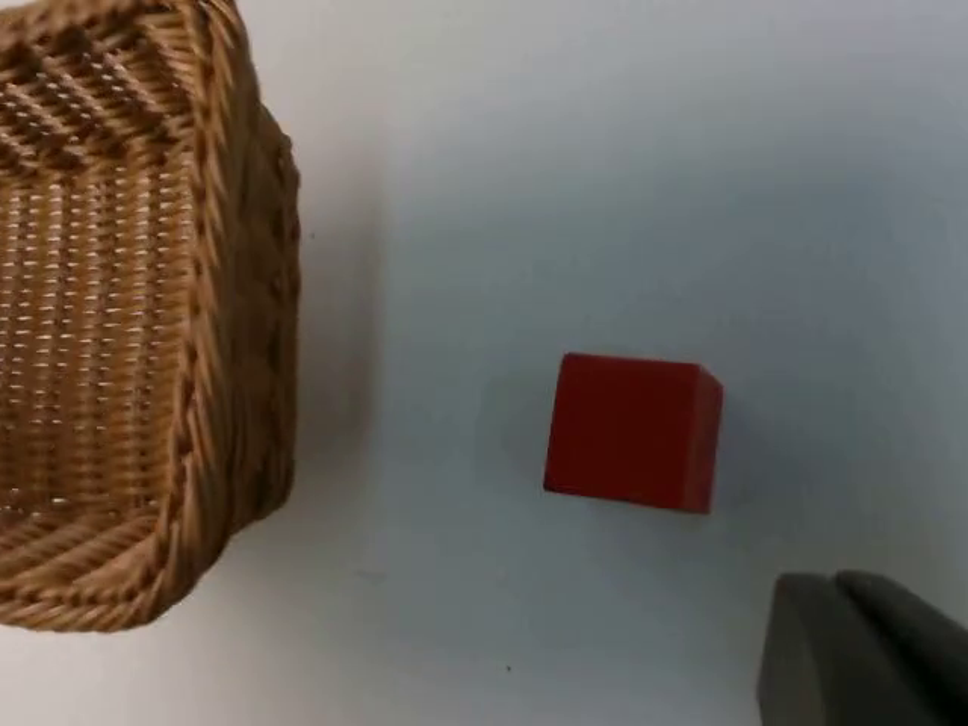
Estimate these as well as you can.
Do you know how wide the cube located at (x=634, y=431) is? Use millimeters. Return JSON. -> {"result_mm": 63}
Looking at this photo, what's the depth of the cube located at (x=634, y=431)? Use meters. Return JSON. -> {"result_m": 0.322}
